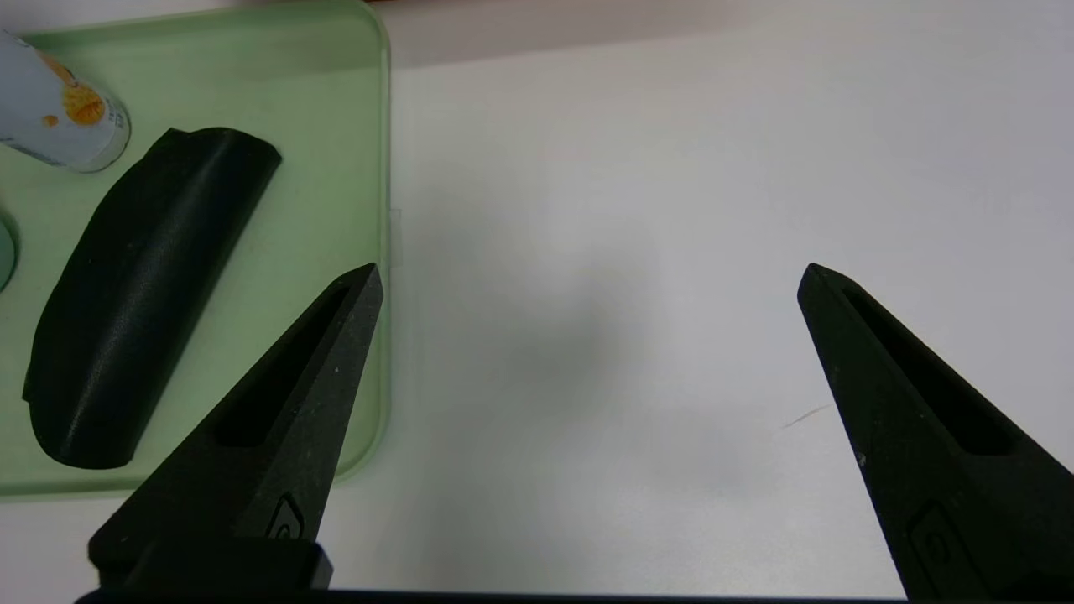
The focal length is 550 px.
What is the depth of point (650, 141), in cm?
28.9
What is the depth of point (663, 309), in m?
0.270
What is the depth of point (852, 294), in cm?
10.1
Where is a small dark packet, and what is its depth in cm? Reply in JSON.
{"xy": [154, 246], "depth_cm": 25.8}
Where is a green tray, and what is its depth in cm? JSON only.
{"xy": [270, 70], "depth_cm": 31.8}
